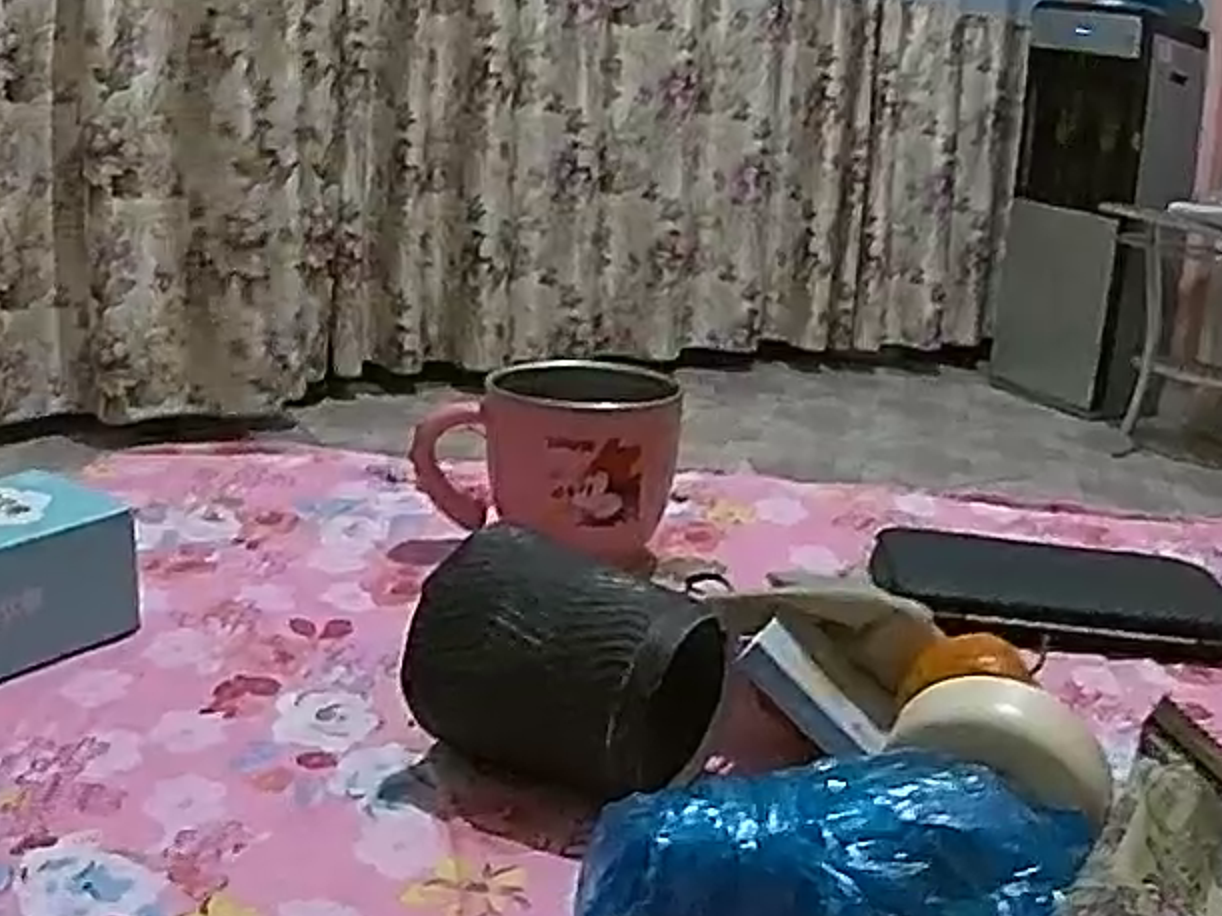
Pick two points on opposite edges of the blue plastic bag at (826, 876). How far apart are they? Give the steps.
Actual size: about 10.0 cm
Edge pixels: (590, 846), (1060, 906)
Size in pixels = sqrt((1060 - 590)^2 + (906 - 846)^2) = 474 px
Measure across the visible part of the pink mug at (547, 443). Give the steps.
Actual size: about 10.1 cm
Edge pixels: (428, 415), (673, 474)
Size in pixels = sqrt((673 - 428)^2 + (474 - 415)^2) = 252 px
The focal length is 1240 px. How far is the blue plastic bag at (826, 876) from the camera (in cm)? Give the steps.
Distance = focal length * actual size / size in pixels = 1240 * 10.0 / 474 = 26.2 cm
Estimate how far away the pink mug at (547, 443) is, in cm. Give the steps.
Distance = focal length * actual size / size in pixels = 1240 * 10.1 / 252 = 49.7 cm
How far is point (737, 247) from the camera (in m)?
2.846
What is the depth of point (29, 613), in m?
0.377
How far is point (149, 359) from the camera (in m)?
2.220
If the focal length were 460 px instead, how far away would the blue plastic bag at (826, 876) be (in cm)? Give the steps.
Distance = focal length * actual size / size in pixels = 460 * 10.0 / 474 = 9.7 cm
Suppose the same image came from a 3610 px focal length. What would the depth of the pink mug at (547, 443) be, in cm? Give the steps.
Distance = focal length * actual size / size in pixels = 3610 * 10.1 / 252 = 144.7 cm
